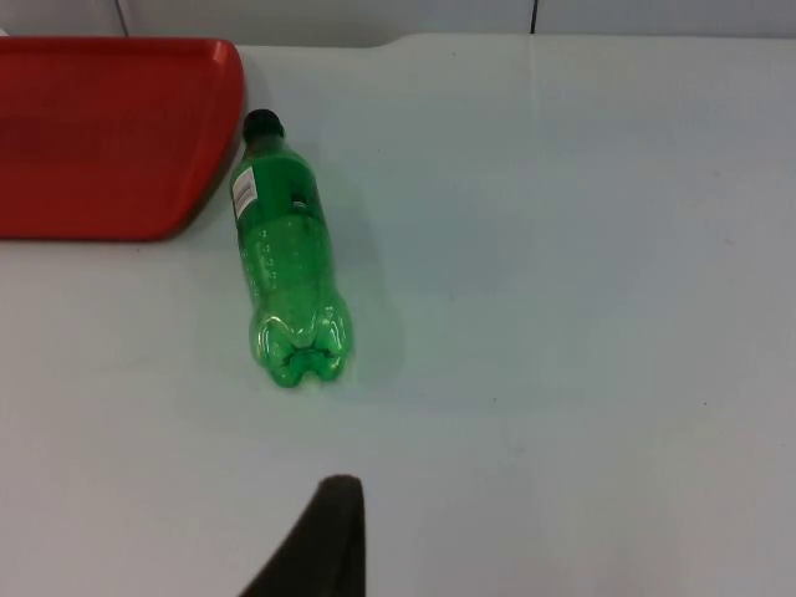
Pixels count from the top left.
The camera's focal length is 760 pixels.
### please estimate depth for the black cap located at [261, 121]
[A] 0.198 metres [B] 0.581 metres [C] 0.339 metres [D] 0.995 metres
B

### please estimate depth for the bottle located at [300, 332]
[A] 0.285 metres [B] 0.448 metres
B

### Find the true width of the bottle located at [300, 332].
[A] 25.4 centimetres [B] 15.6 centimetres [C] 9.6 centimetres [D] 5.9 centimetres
D

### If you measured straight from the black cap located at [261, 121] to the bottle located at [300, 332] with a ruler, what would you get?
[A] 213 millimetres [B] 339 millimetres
A

